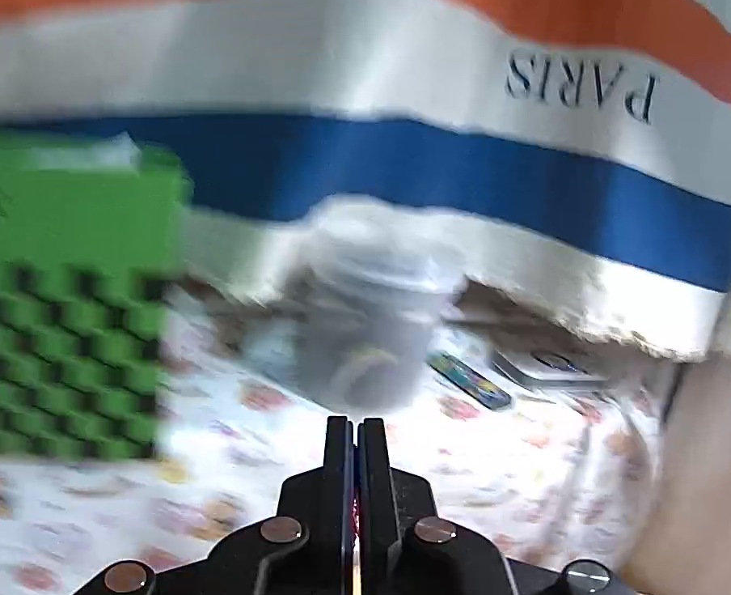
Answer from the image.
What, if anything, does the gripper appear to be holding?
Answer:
The gripper does not appear to be holding anything.
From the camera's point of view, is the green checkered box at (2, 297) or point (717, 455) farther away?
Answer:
point (717, 455)
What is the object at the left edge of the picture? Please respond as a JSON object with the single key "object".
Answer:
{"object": "green box with a black checkered pattern"}
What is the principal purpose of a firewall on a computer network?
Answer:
A firewall monitors network traffic and blocks connections that its rules do not permit.
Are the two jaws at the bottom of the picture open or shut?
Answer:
The two jaws are shut, or very nearly so.
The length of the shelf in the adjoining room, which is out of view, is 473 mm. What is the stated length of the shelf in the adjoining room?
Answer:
The stated length of the shelf is 473 mm.
